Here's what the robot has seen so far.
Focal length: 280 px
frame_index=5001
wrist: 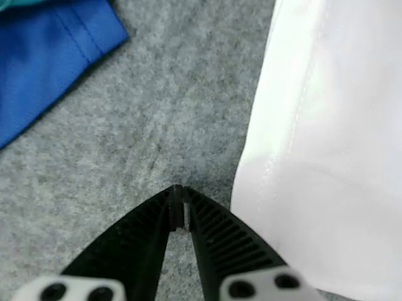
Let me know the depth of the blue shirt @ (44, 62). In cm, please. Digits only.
11.0
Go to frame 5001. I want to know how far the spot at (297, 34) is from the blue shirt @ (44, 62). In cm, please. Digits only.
9.7
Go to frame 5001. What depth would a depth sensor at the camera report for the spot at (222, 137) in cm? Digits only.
11.8
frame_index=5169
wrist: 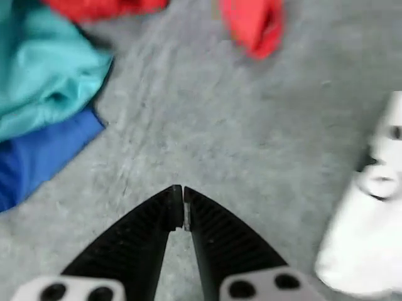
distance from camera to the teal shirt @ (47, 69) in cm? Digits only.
17.8
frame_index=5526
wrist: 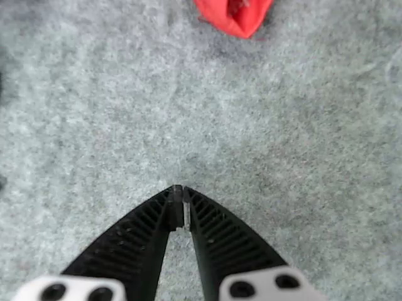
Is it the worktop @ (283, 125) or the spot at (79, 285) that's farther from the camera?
worktop @ (283, 125)
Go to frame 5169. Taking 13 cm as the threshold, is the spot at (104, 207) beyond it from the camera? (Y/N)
Y.
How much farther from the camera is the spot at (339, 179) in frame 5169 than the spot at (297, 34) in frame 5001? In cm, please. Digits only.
10.3
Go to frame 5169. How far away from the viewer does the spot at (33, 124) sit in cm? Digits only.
18.4
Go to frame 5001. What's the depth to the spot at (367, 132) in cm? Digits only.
11.5
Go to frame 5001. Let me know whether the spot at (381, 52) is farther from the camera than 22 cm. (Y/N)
N.
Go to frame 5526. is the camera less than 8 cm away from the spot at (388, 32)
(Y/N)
N.
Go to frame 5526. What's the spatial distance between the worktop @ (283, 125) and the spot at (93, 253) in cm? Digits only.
8.5
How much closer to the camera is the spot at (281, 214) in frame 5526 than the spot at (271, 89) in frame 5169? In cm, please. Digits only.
6.8
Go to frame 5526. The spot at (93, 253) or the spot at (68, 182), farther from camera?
spot at (68, 182)
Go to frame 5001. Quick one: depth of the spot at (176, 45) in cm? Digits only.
11.1
